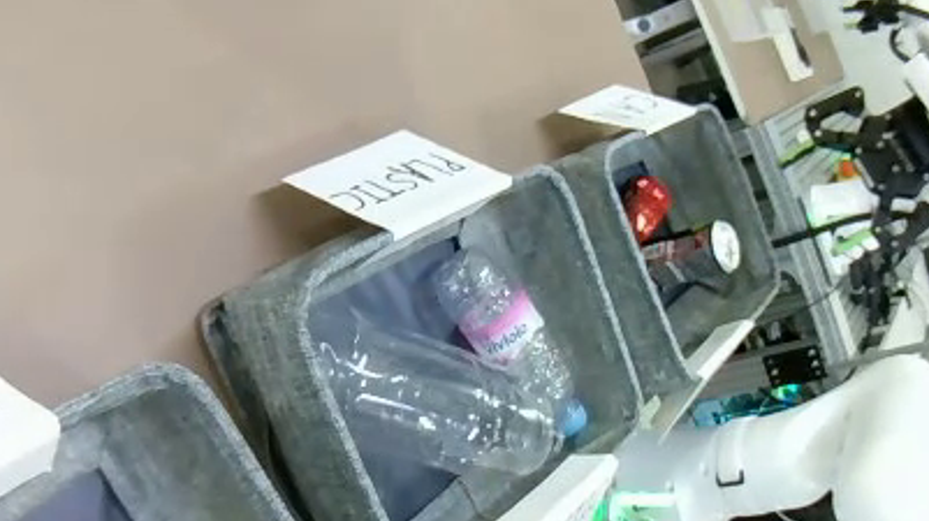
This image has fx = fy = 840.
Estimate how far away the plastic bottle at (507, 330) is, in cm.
67.4
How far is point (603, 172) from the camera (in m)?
0.675
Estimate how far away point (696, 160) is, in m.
0.902
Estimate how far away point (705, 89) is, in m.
2.956
